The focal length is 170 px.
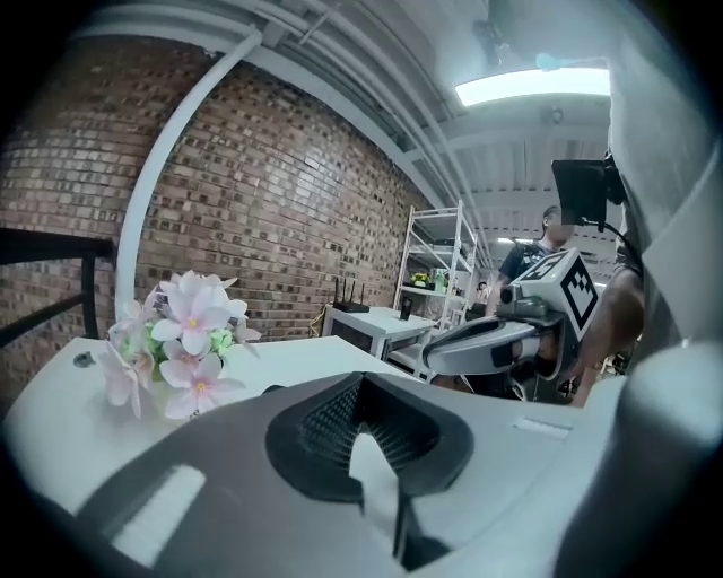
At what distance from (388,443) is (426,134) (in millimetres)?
2277

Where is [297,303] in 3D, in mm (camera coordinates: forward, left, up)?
(1154, 443, -102)

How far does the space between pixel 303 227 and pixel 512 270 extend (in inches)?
52.15

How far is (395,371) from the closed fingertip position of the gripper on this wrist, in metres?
0.398

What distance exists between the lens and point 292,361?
405 millimetres

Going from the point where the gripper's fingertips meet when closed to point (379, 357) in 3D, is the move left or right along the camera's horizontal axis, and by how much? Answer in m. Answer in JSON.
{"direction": "right", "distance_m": 0.098}

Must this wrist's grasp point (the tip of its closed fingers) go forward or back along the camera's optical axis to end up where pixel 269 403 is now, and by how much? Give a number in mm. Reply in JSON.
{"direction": "back", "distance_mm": 49}

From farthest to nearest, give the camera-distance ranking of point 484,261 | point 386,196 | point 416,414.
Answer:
point 484,261
point 386,196
point 416,414

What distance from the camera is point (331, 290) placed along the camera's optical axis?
134.3 cm

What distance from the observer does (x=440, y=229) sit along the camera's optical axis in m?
2.059

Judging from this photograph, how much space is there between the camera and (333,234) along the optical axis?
127.5 cm

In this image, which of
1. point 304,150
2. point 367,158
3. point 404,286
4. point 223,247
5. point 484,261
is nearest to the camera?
point 223,247

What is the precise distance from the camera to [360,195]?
139.7cm

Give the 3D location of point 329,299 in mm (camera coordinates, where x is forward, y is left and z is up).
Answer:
(1342, 251, -89)

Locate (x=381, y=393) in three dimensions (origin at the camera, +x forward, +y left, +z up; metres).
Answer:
(0.085, -0.011, -0.058)

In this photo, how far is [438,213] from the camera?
1.771m

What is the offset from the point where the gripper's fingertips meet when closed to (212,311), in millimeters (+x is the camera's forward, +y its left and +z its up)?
(24, 151, 32)

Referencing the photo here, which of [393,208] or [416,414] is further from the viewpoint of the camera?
[393,208]

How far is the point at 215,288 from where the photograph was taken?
175 mm

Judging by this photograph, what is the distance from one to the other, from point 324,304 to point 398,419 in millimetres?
1283

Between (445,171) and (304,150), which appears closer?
(304,150)

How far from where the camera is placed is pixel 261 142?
2.545ft

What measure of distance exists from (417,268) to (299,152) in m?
1.905

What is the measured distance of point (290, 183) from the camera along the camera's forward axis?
0.974 metres

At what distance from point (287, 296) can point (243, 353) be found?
0.759m

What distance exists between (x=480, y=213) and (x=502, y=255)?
188.6 centimetres

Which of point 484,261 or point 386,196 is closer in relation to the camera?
point 386,196
